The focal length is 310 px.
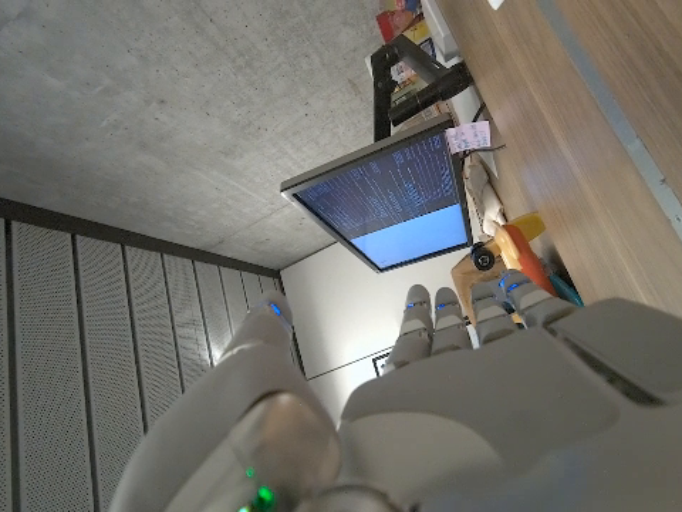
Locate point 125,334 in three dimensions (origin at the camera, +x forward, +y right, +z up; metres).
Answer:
(1.490, -0.945, -0.326)

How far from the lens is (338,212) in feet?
2.568

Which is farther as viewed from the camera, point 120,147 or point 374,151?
point 120,147

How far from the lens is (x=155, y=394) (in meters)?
1.473

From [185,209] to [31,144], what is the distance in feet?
1.921

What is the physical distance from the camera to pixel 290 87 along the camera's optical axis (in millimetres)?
1244

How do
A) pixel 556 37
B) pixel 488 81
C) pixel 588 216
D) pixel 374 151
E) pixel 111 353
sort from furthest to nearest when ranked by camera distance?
pixel 111 353, pixel 374 151, pixel 488 81, pixel 588 216, pixel 556 37

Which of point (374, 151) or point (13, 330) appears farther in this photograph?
point (13, 330)

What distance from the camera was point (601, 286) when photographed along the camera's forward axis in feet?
1.095

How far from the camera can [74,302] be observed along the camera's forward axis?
139.1cm

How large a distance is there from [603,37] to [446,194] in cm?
56.6

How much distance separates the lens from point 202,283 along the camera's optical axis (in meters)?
1.993

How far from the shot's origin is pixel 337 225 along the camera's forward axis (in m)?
0.840

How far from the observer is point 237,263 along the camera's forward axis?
234.2 cm

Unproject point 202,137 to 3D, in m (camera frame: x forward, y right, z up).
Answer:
(1.343, -0.543, 0.432)

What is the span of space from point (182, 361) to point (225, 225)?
2.362 ft

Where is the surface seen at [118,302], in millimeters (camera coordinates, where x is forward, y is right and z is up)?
(1537, -1000, -197)

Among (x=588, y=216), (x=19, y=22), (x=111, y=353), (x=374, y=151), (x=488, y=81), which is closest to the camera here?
(x=588, y=216)

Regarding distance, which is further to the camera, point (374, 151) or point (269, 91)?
point (269, 91)

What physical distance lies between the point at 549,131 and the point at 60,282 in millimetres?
1725

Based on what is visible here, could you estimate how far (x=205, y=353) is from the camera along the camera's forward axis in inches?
70.28

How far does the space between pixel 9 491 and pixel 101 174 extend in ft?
3.306

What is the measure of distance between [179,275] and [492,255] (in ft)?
5.828
